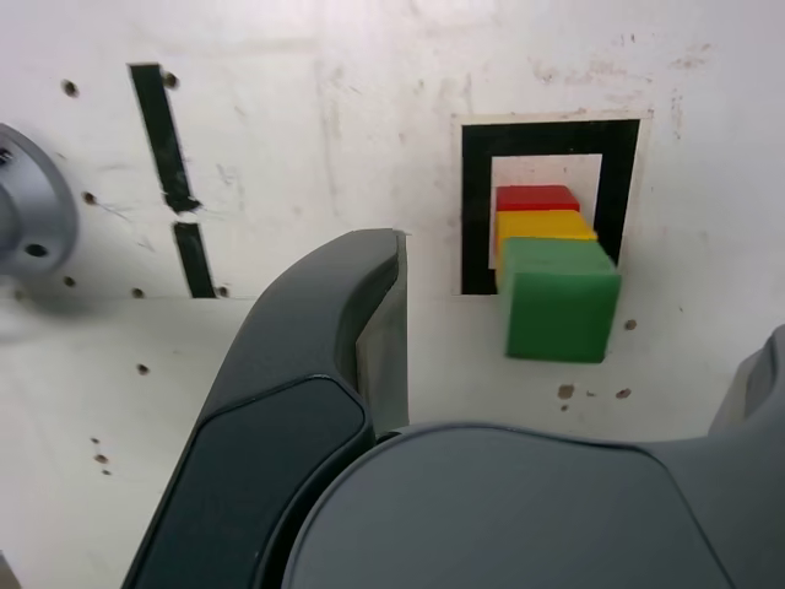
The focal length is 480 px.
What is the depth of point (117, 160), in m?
0.302
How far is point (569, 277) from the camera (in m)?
0.183
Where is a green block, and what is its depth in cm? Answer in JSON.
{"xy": [559, 282], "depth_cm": 18.4}
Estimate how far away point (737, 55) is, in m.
0.241
